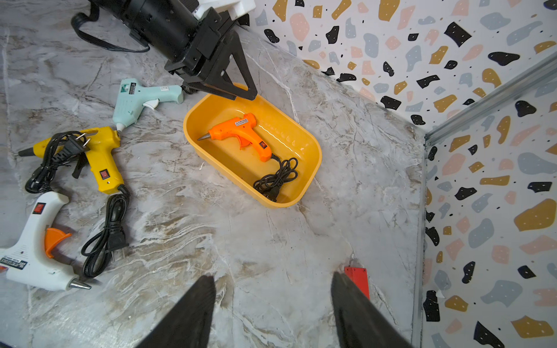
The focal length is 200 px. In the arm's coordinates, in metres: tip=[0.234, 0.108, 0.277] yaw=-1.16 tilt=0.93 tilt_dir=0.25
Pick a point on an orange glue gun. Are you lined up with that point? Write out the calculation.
Orange glue gun: at (236, 127)
Spot straight below the gripper: (241, 276)
Error right in the image ≈ -0.033 m
Error up in the image ≈ 0.258 m
Image right, in the arm's axes = (cos(yaw), sin(yaw)) = (cos(-1.16), sin(-1.16)) = (0.399, -0.917)
Image up, in the arm's axes = (-sin(yaw), cos(yaw)) = (0.917, 0.399)
Move = error right * image right + error up * image up = -0.033 * (0.399, -0.917) + 0.258 * (0.917, 0.399) = (0.223, 0.133) m
Target = tip + move = (0.234, 0.108) + (0.223, 0.133) = (0.457, 0.241) m
Length of the move = sqrt(0.223^2 + 0.133^2) = 0.260 m
Lined up (within 0.02 m)? 0.260 >= 0.02, so no
